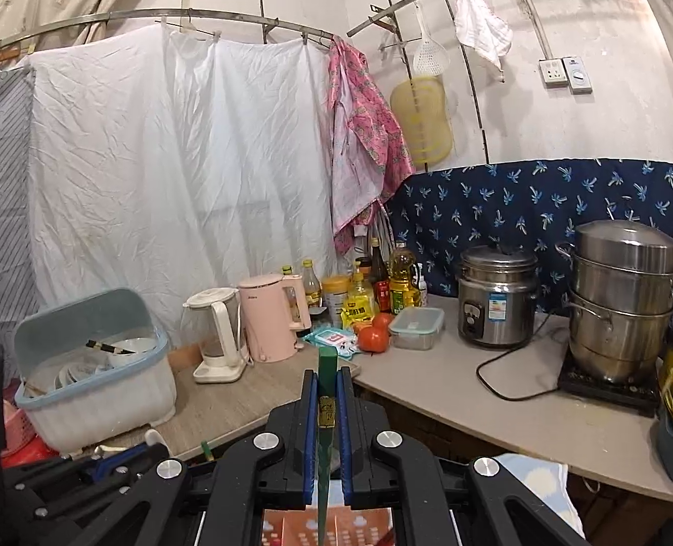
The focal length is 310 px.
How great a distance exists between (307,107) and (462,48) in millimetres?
682

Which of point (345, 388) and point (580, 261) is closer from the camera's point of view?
point (345, 388)

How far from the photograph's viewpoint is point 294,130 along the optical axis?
42.01 inches

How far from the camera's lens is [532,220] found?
0.881 m

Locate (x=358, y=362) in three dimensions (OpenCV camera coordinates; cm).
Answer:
(6.2, 25.1, 85.4)

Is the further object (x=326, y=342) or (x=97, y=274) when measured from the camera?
(x=326, y=342)

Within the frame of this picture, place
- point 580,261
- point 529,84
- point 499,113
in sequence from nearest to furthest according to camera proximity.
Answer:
1. point 580,261
2. point 529,84
3. point 499,113

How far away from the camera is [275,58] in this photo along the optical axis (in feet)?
3.222

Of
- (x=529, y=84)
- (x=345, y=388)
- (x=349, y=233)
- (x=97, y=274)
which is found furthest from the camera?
(x=349, y=233)

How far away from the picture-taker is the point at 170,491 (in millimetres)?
49

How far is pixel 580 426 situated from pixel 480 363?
0.340 m

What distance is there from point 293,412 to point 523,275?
828 millimetres

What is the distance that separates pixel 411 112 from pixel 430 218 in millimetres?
489

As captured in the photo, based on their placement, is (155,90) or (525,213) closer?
(155,90)

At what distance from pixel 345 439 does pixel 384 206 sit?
1.302 meters

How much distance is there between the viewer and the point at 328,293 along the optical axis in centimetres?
106.1

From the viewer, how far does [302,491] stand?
5.7 cm

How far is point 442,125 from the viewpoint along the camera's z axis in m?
1.140

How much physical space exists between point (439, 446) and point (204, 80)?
1.349 m

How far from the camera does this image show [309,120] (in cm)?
109.0

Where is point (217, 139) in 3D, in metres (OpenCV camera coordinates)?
(-0.381, -0.443, 0.904)

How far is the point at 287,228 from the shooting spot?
43.18 inches

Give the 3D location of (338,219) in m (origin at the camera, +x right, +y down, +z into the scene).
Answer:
(0.008, -0.204, 1.196)
